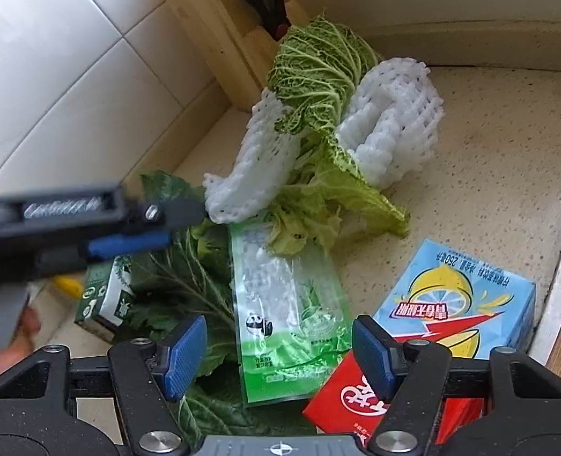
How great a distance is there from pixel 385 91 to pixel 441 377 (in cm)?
20.0

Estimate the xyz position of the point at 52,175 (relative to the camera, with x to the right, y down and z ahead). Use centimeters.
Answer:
(-26.0, -6.0, 40.3)

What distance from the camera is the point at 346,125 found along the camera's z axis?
235 mm

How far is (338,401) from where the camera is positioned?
0.538 feet

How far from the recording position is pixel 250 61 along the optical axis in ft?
1.169

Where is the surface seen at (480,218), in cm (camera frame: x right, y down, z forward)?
(12.4, -0.6, 22.8)

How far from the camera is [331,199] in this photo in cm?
25.7

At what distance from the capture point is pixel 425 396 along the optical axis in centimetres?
7.0

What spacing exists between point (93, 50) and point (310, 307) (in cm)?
37.6

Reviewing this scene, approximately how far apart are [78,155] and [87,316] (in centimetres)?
21.8

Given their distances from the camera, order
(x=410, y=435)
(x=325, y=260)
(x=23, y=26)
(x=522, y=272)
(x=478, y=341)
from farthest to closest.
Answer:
1. (x=23, y=26)
2. (x=325, y=260)
3. (x=522, y=272)
4. (x=478, y=341)
5. (x=410, y=435)

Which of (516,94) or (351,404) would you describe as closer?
(351,404)

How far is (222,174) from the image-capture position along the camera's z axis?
420mm

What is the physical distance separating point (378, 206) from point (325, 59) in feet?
0.366

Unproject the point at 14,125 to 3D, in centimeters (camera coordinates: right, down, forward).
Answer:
(-28.8, -11.2, 35.6)

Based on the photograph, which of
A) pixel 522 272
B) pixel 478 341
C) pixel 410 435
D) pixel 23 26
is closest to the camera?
pixel 410 435

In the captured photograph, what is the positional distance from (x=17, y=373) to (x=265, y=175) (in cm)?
21.4

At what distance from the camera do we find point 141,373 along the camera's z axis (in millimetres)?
79

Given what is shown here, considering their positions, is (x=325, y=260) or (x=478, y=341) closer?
(x=478, y=341)

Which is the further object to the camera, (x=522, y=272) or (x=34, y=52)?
(x=34, y=52)

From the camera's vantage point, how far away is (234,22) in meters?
0.315

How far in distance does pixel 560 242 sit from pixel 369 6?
28.1cm

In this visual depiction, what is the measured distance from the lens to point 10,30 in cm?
32.0
